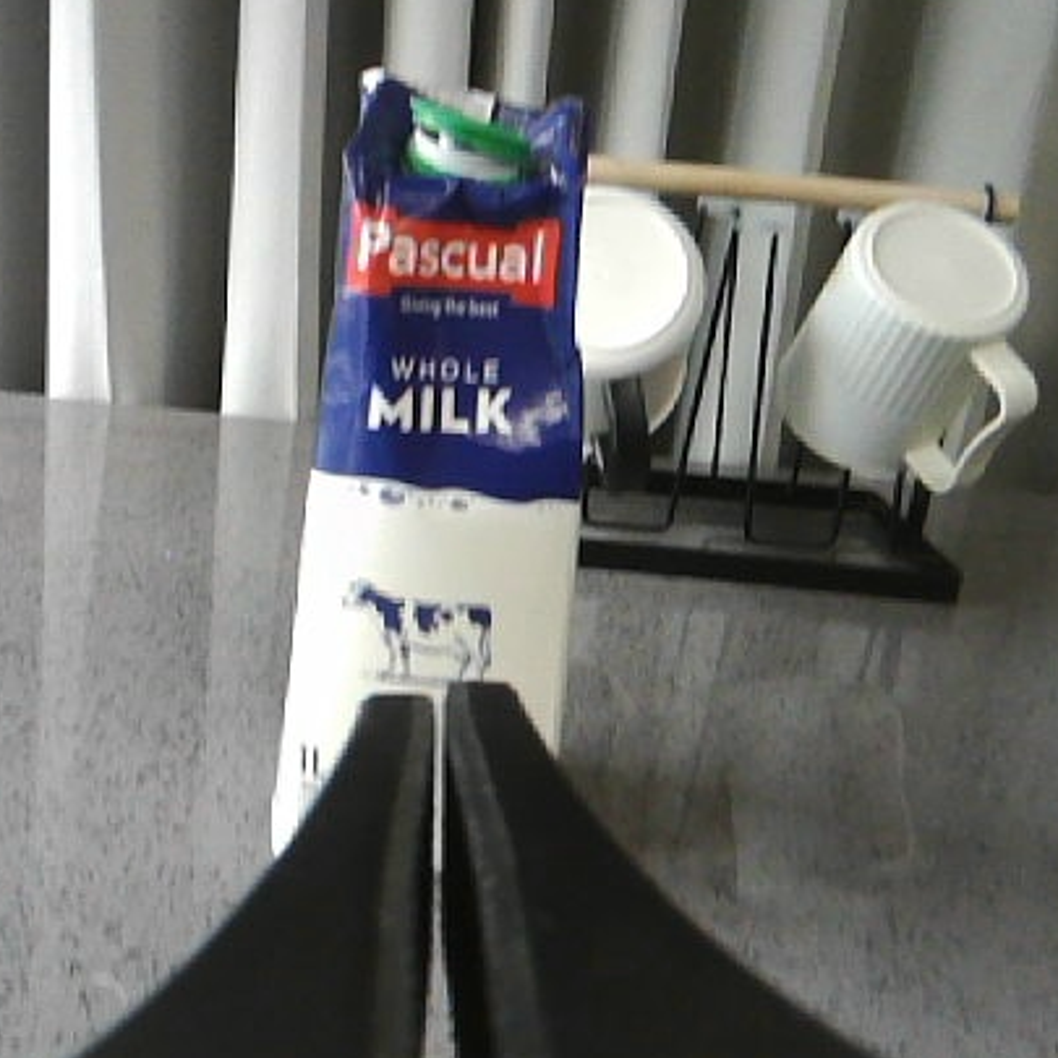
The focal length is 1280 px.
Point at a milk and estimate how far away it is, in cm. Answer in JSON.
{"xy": [429, 539], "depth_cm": 30.9}
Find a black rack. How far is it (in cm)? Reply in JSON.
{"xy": [774, 539], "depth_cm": 62.7}
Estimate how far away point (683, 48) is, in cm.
73.4
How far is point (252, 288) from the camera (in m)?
0.77
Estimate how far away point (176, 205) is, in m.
0.77
